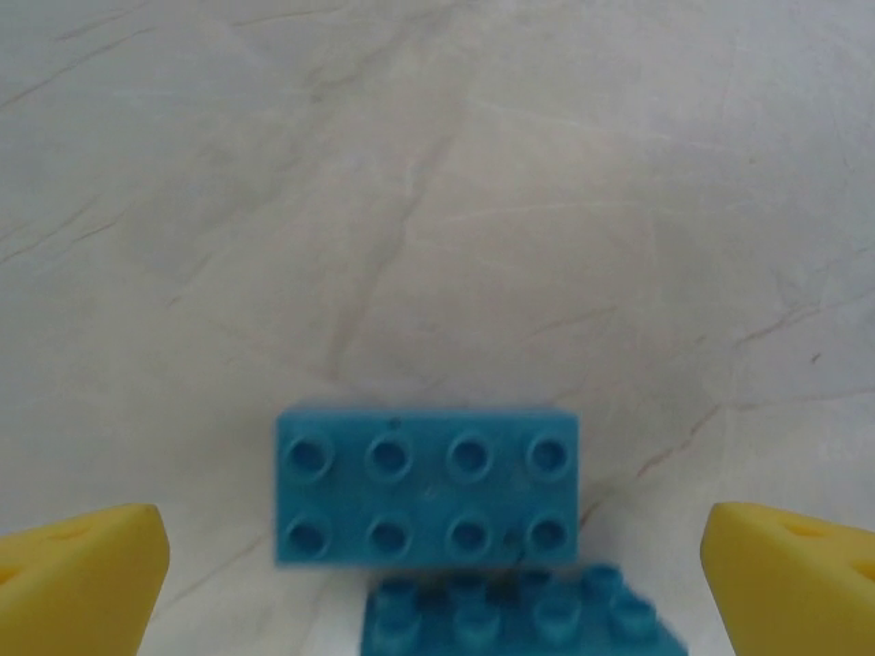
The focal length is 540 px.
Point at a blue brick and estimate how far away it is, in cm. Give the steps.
Pixel: (399, 488)
Opposite edges: (276, 487), (576, 487)
Size in the image = 576 - 276 = 300 px
Actual size ≈ 6.2 cm
Distance = focal length · actual size / size in the image = 540 · 6.2 / 300 = 11.2 cm
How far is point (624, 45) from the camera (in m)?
0.134
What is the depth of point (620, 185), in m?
0.134
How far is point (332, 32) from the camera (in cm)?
13.0
